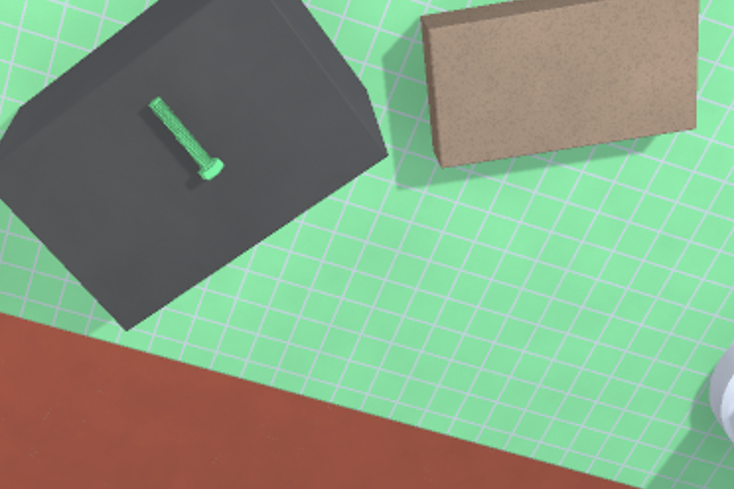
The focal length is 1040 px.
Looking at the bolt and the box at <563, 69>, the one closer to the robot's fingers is the bolt.
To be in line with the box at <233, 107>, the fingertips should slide 0.9 inches to the left.
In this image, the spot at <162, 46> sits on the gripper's left.
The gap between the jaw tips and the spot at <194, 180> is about 12.7 inches.
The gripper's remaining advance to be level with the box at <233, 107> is 12.1 inches.
